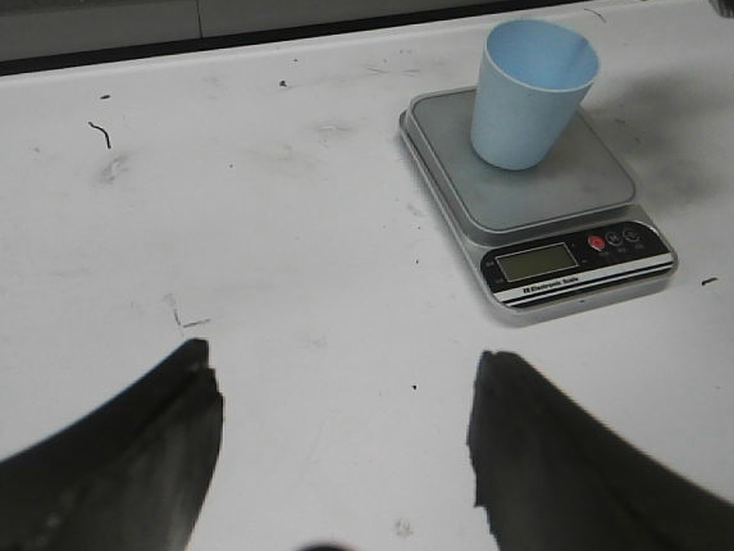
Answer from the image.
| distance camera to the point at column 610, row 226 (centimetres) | 45.6 |
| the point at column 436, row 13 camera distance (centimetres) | 62.9 |
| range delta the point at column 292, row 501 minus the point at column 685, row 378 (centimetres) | -6.8 |
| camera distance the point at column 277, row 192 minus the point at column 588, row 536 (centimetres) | 39.3 |
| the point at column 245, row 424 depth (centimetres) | 36.8 |
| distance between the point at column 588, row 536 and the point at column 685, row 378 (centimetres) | 38.1 |
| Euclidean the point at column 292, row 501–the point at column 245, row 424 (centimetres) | 5.1 |
